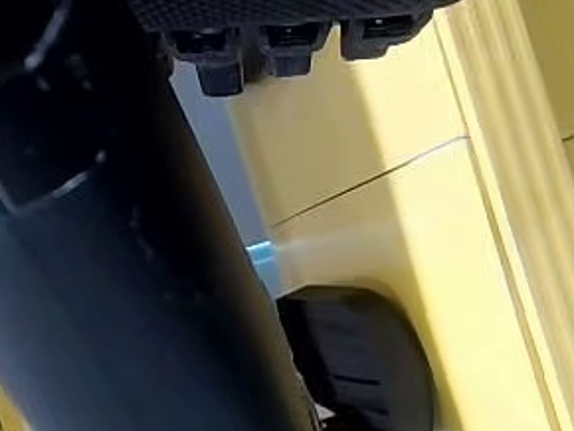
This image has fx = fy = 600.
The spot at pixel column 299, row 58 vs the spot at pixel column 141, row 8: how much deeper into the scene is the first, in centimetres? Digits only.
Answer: 4.9
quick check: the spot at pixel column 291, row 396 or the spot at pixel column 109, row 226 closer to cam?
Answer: spot at pixel column 109, row 226
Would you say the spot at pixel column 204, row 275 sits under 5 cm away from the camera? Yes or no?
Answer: no
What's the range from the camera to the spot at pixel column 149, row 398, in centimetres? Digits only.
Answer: 6.9
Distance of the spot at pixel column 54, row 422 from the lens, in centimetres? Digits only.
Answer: 7.1
